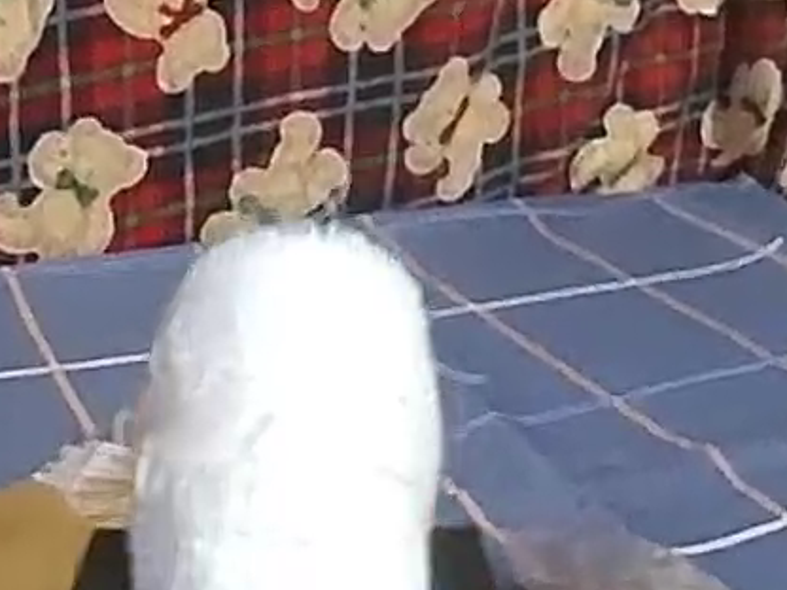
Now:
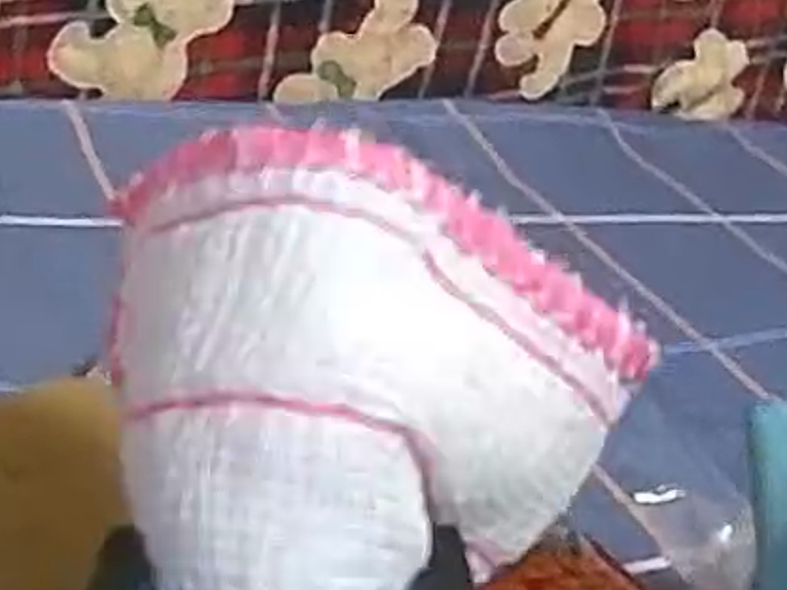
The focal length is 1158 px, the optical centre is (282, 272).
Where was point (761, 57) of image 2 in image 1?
[673, 122]
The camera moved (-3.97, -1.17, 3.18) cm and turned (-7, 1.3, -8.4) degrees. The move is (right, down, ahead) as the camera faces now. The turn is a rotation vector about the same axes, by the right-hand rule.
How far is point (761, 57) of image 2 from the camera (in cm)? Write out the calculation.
Same point in image 1: (673, 122)
Lens distortion: too large to triangulate
Depth ~ 60.7 cm
